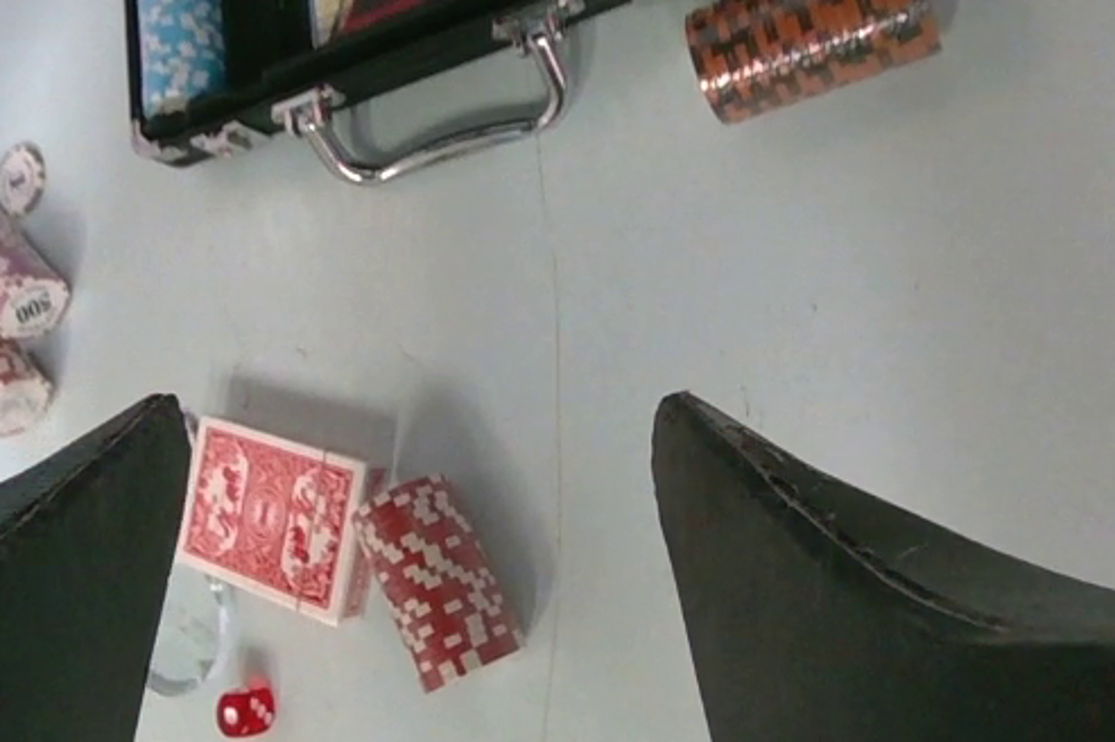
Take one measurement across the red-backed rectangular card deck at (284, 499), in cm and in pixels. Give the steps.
True size: about 6.4 cm
Endpoints: (257, 594), (300, 444)
Size in pixels = sqrt((300 - 257)^2 + (594 - 444)^2) = 156 px
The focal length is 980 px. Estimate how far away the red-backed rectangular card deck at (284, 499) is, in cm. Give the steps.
Depth = focal length * true size / size in pixels = 980 * 6.4 / 156 = 40.2 cm
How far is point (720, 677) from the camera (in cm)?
11.5
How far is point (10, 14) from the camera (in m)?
0.57
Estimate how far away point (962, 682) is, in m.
0.06
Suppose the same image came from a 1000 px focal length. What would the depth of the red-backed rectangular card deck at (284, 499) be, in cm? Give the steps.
Depth = focal length * true size / size in pixels = 1000 * 6.4 / 156 = 41.0 cm
